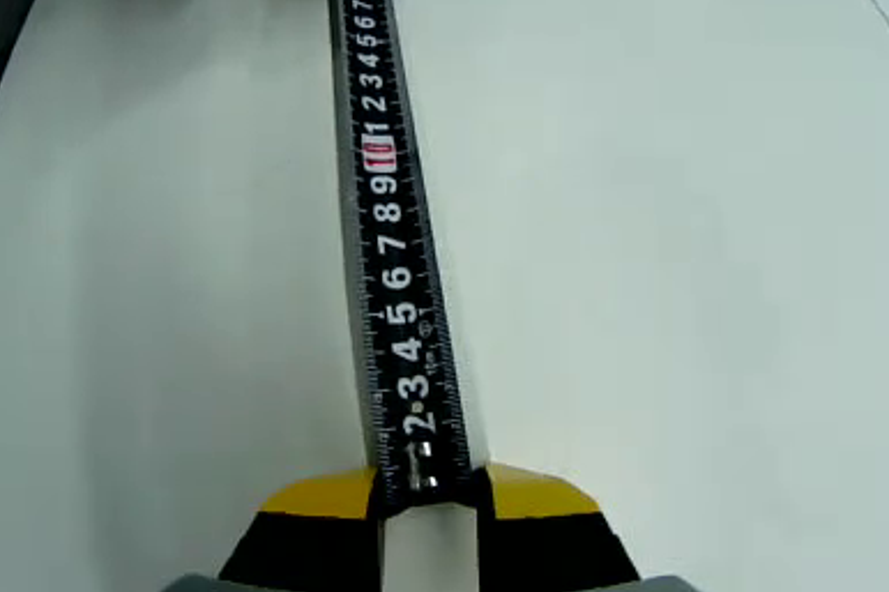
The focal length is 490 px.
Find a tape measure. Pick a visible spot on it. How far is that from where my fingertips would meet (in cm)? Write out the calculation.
Where the fingertips would meet: at (430, 461), depth ~ 12.5 cm
Tape measure: at (404, 342), depth ~ 12.3 cm
Ahead = object depth - fingertip depth = 12.3 - 12.5 = -0.2 cm
Right of the fingertips ~ -0.7 cm
Down from the fingertips ~ -3.5 cm
Distance = sqrt(ahead**2 + right**2 + down**2) = sqrt((-0.2)**2 + (-0.7)**2 + (-3.5)**2) = 3.6 cm
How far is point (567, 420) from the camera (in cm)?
12.9
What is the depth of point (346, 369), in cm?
13.4
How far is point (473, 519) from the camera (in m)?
0.119
